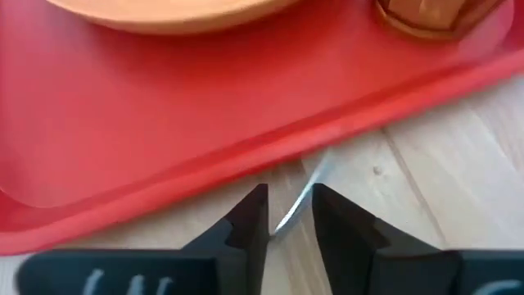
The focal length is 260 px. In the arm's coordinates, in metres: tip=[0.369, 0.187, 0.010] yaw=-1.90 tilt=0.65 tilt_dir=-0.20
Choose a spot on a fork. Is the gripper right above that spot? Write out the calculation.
Fork: pixel (299, 201)
Spot straight below the gripper: (288, 197)
Error right in the image: about 0.005 m
Error up in the image: about -0.002 m
Image right, in the arm's axes = (cos(yaw), sin(yaw)) = (cos(-1.90), sin(-1.90)) = (-0.323, -0.946)
Image up, in the arm's axes = (-sin(yaw), cos(yaw)) = (0.946, -0.323)
Move = error right * image right + error up * image up = 0.005 * (-0.323, -0.946) + (-0.002) * (0.946, -0.323) = (-0.004, -0.004) m
New position = tip + move = (0.369, 0.187) + (-0.004, -0.004) = (0.365, 0.183) m
Length of the move = sqrt((-0.004)^2 + (-0.004)^2) = 0.006 m
Lined up (within 0.02 m)? 0.006 < 0.02, so yes
